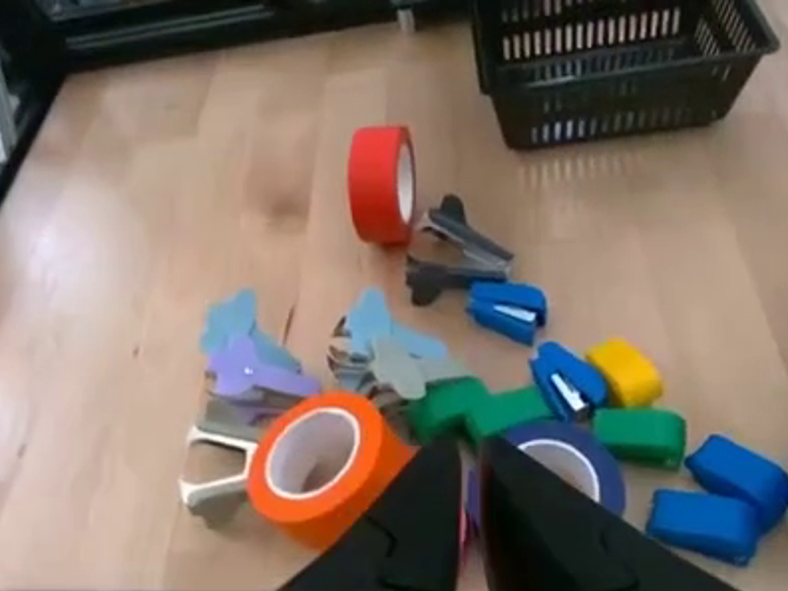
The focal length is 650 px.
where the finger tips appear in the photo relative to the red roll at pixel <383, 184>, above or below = below
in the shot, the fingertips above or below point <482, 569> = above
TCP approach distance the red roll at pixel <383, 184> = 24.2 centimeters
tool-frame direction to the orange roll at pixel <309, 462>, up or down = down
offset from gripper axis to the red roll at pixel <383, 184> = left: 2.7 centimeters, up: 2.3 centimeters
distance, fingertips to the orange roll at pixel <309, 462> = 17.5 centimeters
